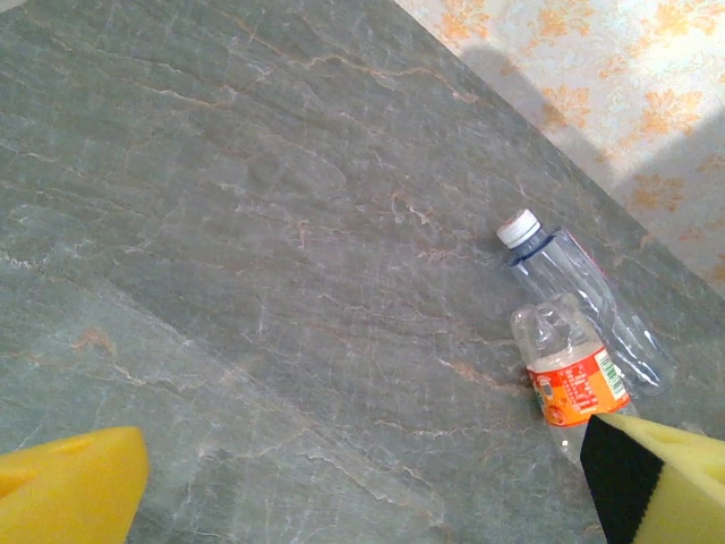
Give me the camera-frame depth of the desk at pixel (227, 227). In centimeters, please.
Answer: About 28 centimeters.
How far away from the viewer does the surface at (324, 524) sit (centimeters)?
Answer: It's about 25 centimeters away.
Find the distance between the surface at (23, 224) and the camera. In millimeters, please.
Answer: I'd estimate 232 millimeters.
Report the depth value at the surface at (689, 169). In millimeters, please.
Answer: About 456 millimeters from the camera.
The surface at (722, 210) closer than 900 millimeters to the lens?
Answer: Yes
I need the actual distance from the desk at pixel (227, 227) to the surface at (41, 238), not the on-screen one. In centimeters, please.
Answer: I get 10 centimeters.
